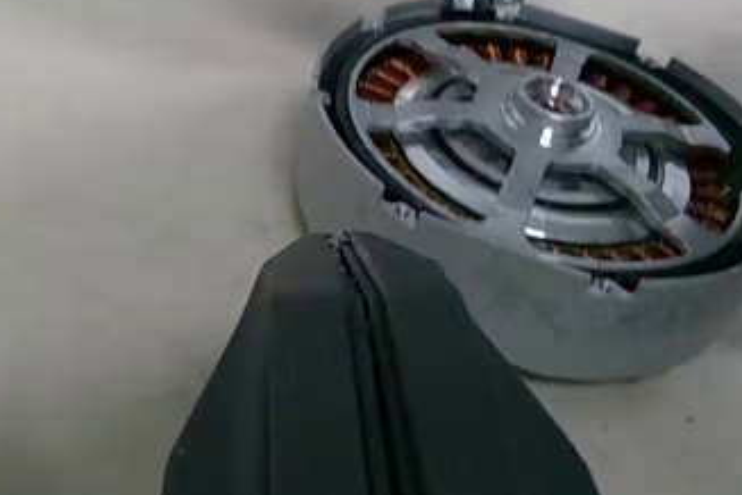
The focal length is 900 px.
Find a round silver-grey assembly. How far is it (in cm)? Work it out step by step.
Position in the image: (543, 160)
Edges: (336, 41), (738, 306)
Apparent span = √((738 - 336)² + (306 - 41)²) = 481 px
Actual span ≈ 9.6 cm
Distance from the camera = focal length · actual span / apparent span = 900 · 9.6 / 481 = 18.0 cm
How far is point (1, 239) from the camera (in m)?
0.172
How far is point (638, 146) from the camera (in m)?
0.184
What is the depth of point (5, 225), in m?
0.175
